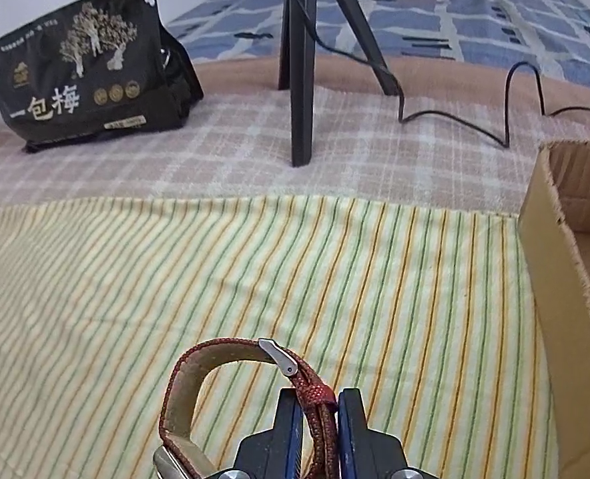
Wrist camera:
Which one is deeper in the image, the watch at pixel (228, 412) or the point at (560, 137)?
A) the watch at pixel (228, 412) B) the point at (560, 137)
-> B)
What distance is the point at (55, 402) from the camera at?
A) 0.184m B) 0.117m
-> A)
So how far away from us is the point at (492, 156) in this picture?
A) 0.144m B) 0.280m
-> B)
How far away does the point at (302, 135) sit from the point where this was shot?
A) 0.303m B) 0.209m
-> A)
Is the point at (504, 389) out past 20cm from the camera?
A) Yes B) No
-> B)
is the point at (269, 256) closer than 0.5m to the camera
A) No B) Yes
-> B)
